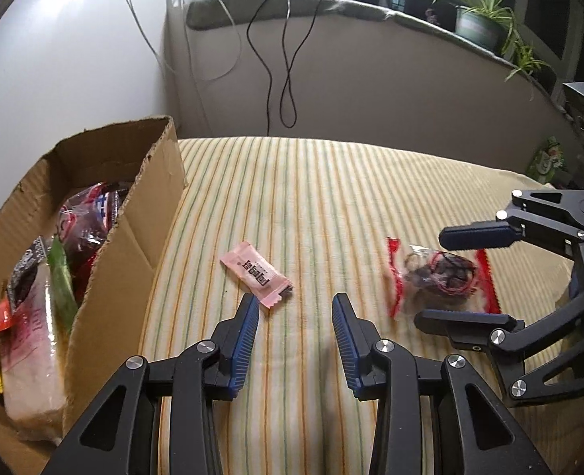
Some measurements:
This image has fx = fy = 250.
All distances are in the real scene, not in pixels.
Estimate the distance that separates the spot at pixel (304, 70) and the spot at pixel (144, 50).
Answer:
Estimated: 33.5 centimeters.
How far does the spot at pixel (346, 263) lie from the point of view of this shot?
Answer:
15.9 centimeters.
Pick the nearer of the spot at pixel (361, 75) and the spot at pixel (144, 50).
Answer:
Looks like the spot at pixel (144, 50).
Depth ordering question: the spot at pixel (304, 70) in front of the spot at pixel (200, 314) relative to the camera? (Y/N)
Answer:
N.
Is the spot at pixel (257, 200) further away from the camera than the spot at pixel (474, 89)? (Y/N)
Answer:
N.
